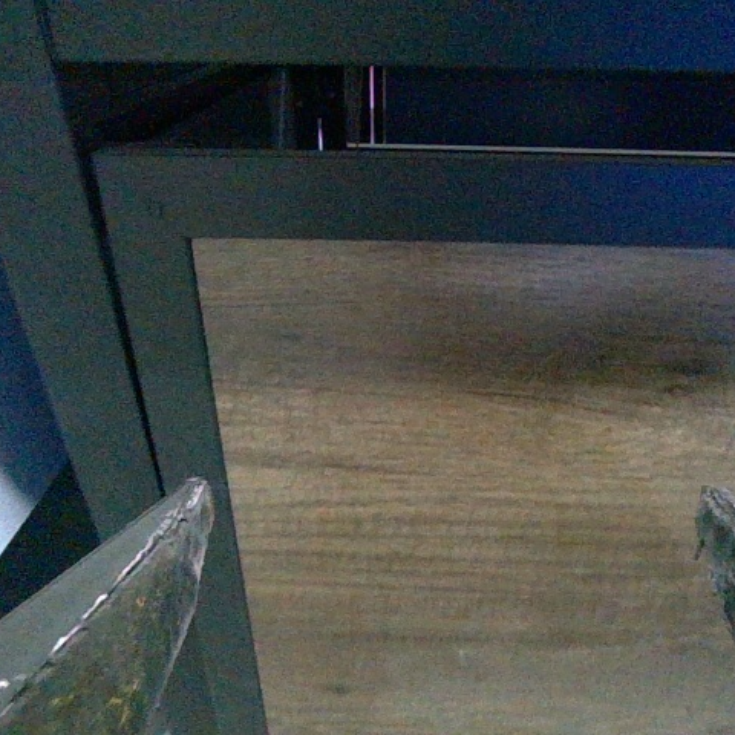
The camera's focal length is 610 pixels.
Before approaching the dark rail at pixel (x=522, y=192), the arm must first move 2.8 centimeters to the right and 2.6 centimeters up.
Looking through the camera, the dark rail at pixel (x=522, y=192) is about 18.0 centimeters away.
